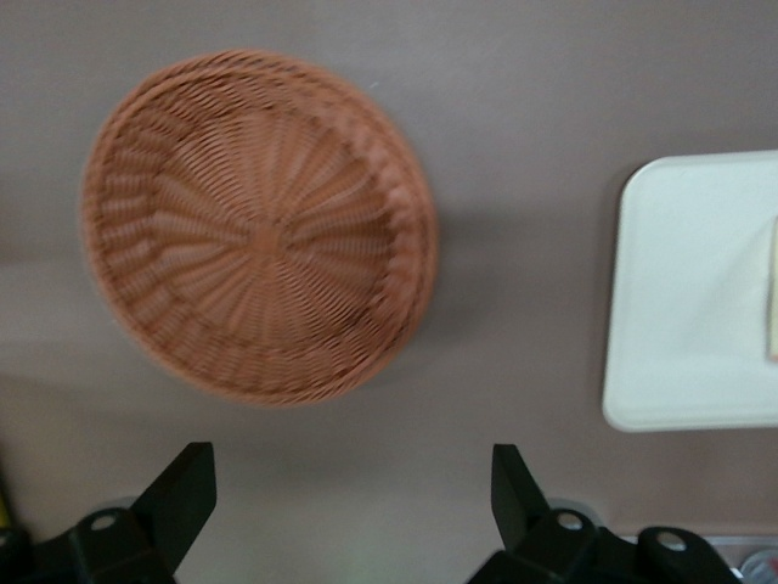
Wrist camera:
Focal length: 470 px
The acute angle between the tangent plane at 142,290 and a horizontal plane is 56 deg.
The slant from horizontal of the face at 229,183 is 1 deg.
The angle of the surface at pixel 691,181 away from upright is 89 deg.
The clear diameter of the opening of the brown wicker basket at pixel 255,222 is 27 centimeters.
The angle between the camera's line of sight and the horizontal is 71 deg.
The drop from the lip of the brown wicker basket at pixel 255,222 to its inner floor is 5 centimeters.
